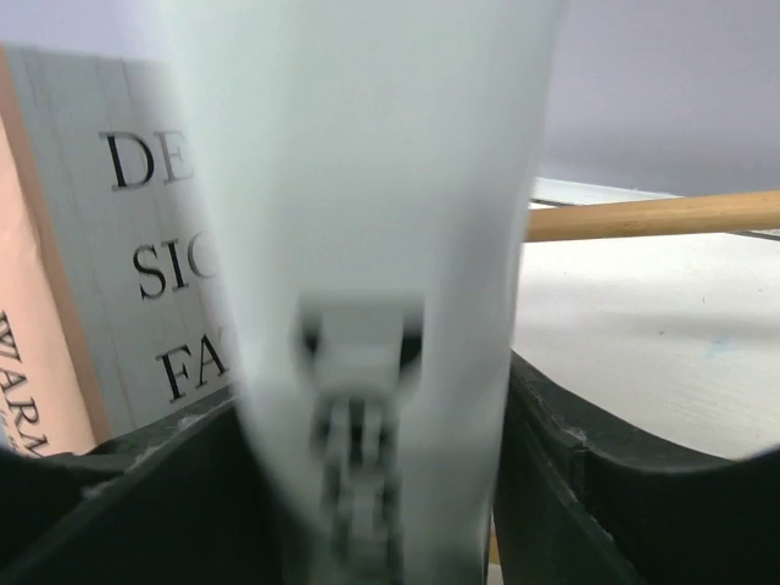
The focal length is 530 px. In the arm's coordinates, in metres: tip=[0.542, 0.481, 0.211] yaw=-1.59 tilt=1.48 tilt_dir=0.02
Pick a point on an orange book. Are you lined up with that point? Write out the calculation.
Orange book: at (43, 128)
Going straight down, the gripper lands at: (525, 499)
Gap right in the image: about -0.059 m
Gap up in the image: about 0.032 m
Image right, in the arm's axes = (cos(yaw), sin(yaw)) = (cos(-1.59), sin(-1.59)) = (-0.019, -1.000)
Image up, in the arm's axes = (-sin(yaw), cos(yaw)) = (1.000, -0.019)
Move = gap right * image right + gap up * image up = -0.059 * (-0.019, -1.000) + 0.032 * (1.000, -0.019) = (0.033, 0.058) m
New position = tip + move = (0.542, 0.481) + (0.033, 0.058) = (0.575, 0.539) m
Length of the move = sqrt(0.033^2 + 0.058^2) = 0.067 m
Lined up (within 0.02 m)? 0.067 >= 0.02, so no
